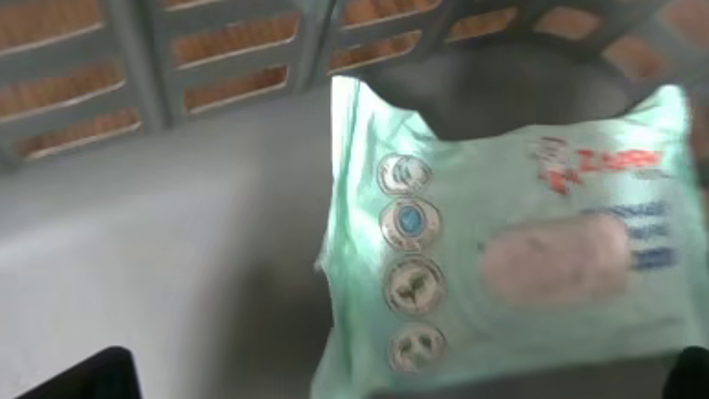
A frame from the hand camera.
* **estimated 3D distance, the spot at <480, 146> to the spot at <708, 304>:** 8 cm
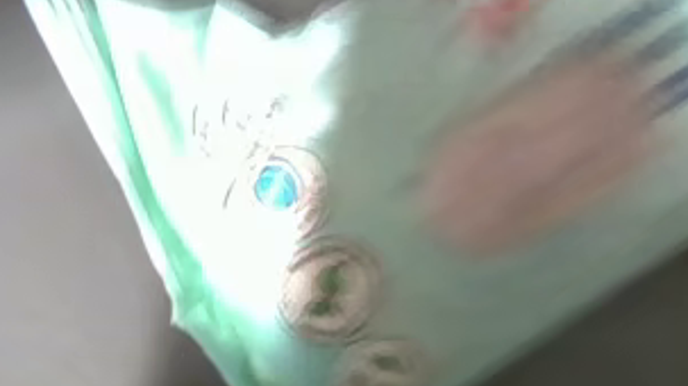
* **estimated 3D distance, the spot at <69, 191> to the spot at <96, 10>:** 3 cm
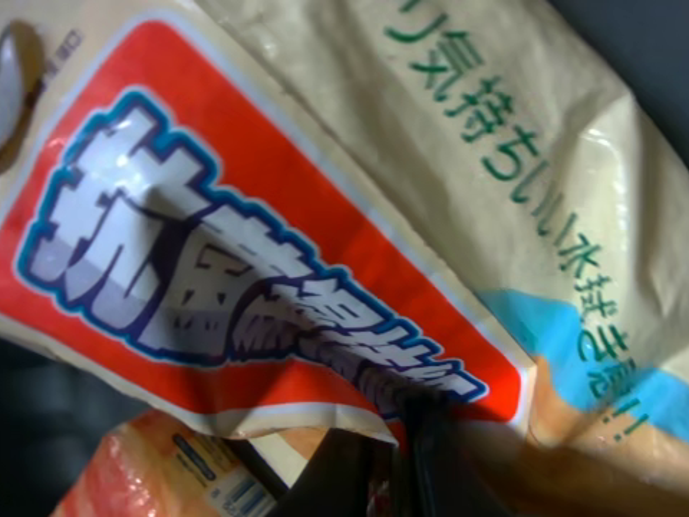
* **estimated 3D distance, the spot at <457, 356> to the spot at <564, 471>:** 3 cm
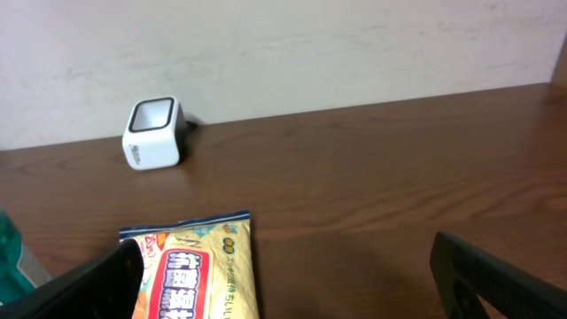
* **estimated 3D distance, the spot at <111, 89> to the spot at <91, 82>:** 4 cm
